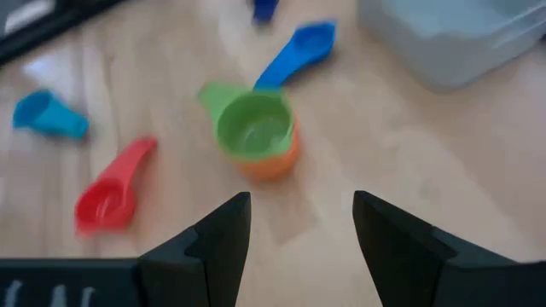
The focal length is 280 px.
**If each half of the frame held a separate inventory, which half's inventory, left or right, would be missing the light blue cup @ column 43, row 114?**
right

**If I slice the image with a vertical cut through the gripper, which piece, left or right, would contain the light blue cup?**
left

